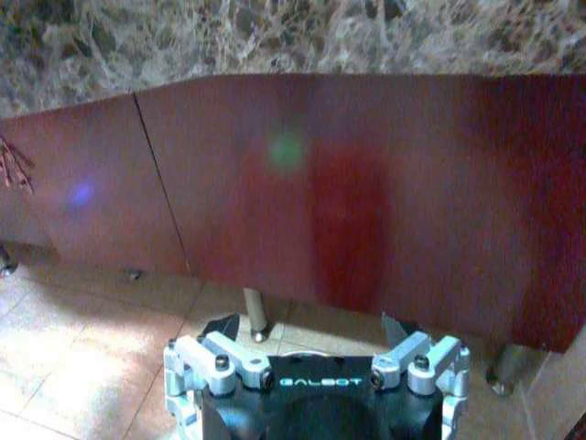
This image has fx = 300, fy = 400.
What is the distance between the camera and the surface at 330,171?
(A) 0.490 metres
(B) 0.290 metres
A
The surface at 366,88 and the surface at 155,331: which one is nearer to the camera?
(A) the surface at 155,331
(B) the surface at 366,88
B
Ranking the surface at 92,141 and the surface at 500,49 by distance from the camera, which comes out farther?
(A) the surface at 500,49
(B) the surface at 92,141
B
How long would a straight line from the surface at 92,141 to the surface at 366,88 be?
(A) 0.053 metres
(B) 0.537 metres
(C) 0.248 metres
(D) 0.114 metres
B
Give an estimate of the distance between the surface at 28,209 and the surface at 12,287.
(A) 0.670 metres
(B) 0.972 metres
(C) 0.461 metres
C
